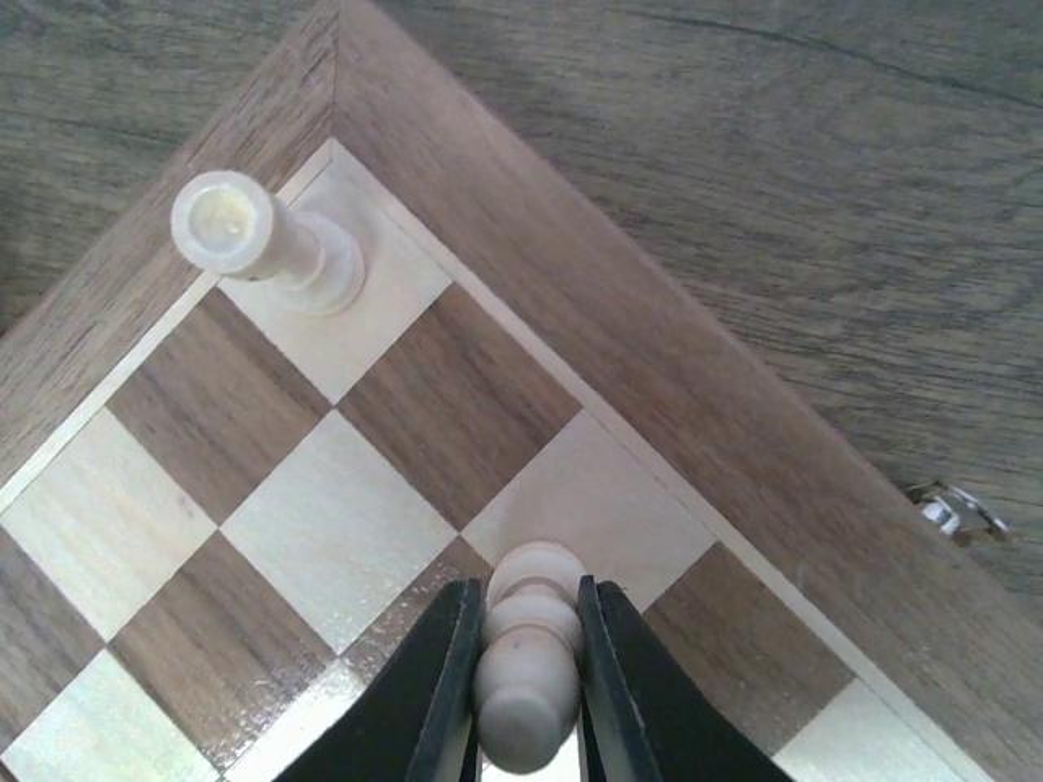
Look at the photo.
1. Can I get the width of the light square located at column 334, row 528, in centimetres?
~3.0 centimetres
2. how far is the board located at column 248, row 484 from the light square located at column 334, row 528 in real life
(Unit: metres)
~0.017 metres
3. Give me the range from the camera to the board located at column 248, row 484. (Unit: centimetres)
~11.1 centimetres
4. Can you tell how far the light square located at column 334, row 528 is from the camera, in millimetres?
~109 millimetres
